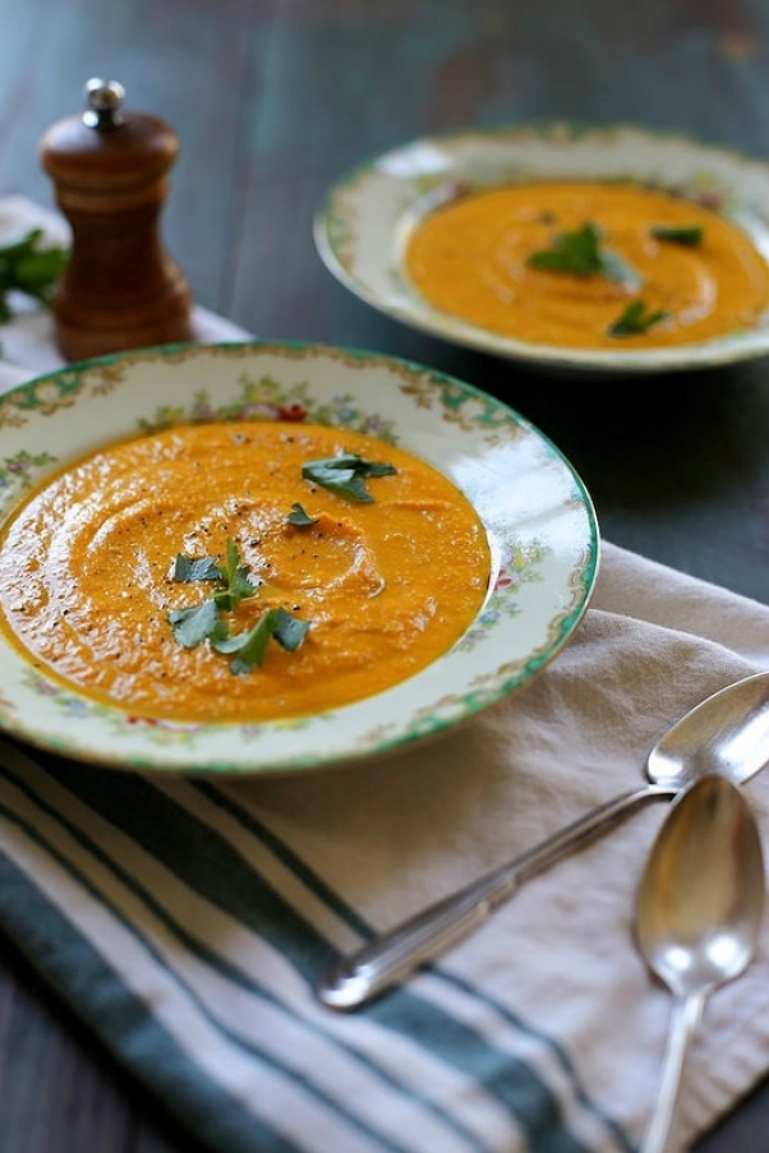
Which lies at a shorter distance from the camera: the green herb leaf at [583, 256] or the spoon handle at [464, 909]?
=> the spoon handle
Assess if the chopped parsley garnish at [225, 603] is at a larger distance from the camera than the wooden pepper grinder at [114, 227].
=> no
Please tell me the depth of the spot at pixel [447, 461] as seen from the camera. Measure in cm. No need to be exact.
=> around 80 cm
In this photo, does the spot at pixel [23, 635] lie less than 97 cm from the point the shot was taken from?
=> yes
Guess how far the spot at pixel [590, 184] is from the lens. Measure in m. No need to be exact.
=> around 1.08 m
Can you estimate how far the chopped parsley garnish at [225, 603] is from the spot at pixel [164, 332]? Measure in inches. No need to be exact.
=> around 10 in
